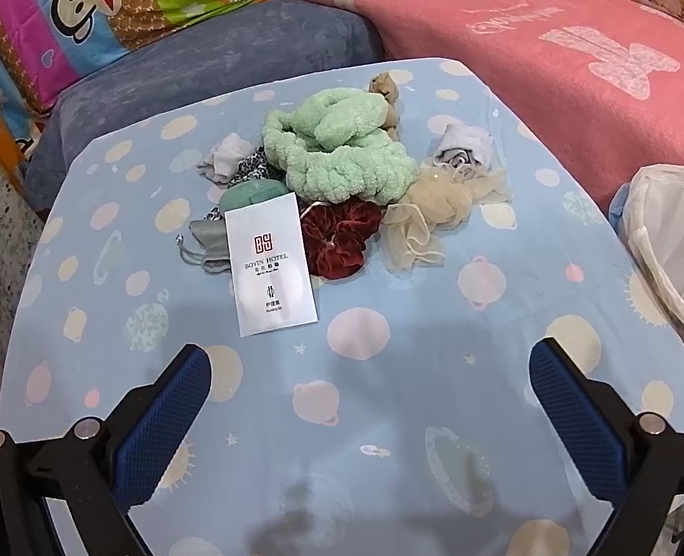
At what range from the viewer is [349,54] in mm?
760

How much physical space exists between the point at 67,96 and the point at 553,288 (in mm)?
1053

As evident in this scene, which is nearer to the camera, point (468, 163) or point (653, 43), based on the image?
point (468, 163)

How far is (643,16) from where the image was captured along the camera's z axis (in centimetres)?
56.5

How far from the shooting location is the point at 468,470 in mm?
233

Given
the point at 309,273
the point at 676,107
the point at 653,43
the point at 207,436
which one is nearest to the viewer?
the point at 207,436

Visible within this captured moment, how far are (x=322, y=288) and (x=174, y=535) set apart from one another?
239 millimetres

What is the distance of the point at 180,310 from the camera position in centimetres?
33.3

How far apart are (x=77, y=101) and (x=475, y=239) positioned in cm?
86.7

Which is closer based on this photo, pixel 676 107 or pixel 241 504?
pixel 241 504

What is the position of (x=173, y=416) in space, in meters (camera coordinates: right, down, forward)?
(-0.044, 0.037, 0.090)

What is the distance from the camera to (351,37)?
0.74m

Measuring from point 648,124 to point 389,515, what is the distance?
1.728 ft

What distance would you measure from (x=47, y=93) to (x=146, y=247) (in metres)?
0.74

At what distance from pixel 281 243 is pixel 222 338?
94mm

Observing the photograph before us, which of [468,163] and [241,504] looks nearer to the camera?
[241,504]

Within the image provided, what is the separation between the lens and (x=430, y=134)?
42.9cm

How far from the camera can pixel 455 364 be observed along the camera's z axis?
27.7cm

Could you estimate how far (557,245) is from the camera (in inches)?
12.59

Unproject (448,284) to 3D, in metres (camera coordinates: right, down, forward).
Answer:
(0.088, 0.006, 0.315)

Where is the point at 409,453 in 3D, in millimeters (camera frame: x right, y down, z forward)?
(44, 121, 246)

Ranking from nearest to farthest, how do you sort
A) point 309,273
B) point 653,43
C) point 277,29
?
point 309,273 < point 653,43 < point 277,29

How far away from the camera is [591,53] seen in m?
0.45
